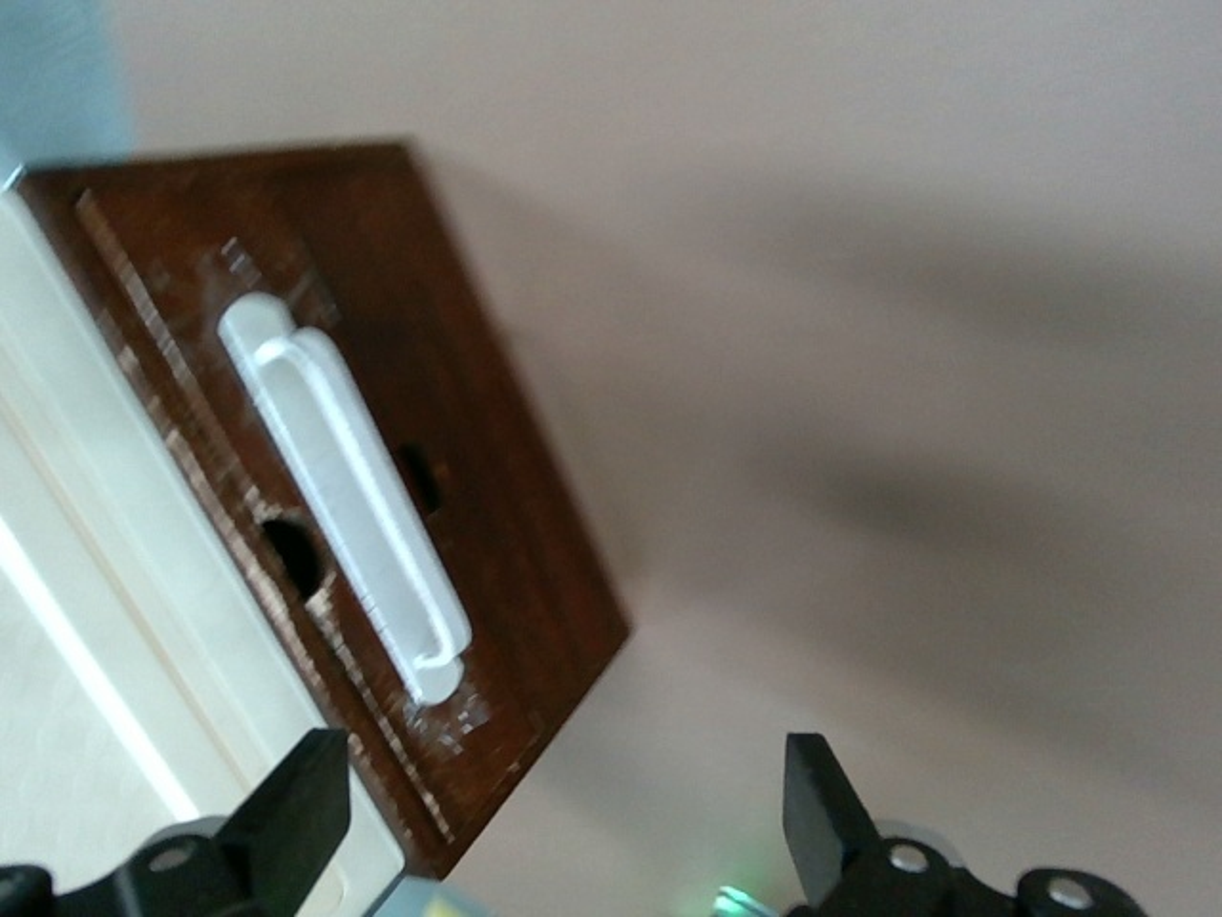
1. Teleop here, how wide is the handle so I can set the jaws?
4.0 centimeters
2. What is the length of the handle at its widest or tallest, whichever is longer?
21.4 centimeters
